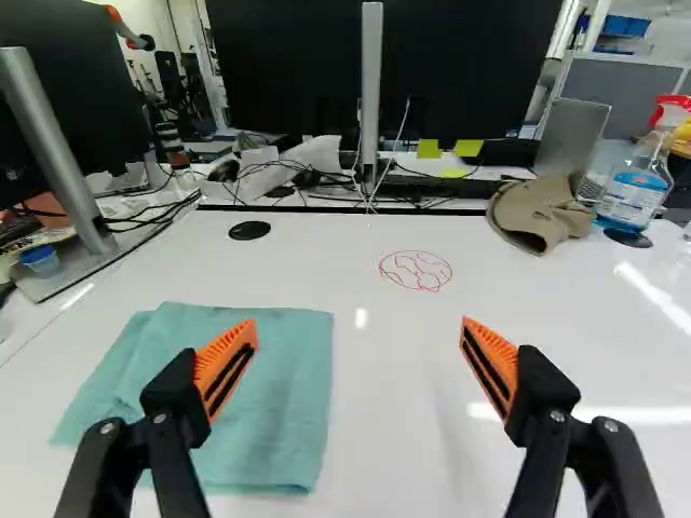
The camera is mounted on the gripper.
1. Depth of the beige cap-like cloth at (537, 212) from the viewer?
22.8 inches
2. How much deeper does point (614, 242) sit in the image than point (353, 486)?
12.8 inches
3. delta depth point (493, 249) vs point (457, 482)?
11.9 inches
4. Answer this for the image: point (147, 496) closer to the camera than the worktop at (398, 379)?
yep
